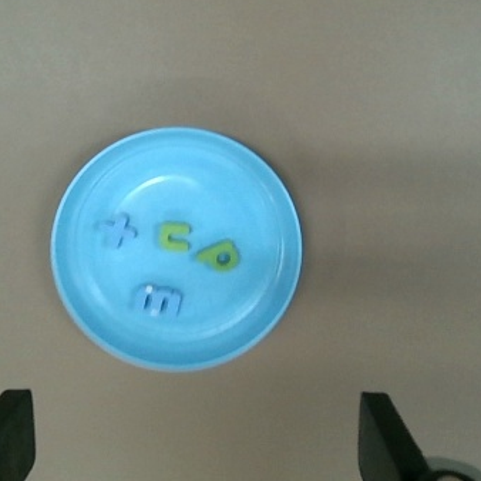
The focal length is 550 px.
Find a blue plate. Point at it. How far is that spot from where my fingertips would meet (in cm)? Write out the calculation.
Where the fingertips would meet: at (196, 423), depth: about 16.4 cm
Blue plate: at (177, 236), depth: about 46.3 cm
Ahead = object depth - fingertip depth = 46.3 - 16.4 = 29.9 cm
Right of the fingertips: about -3.5 cm
Down from the fingertips: about -4.4 cm
Distance = sqrt(ahead^2 + right^2 + down^2) = sqrt(29.9^2 + (-3.5)^2 + (-4.4)^2) = 30.4 cm
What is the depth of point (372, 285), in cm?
48.6
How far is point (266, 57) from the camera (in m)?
0.444
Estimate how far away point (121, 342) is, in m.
0.462
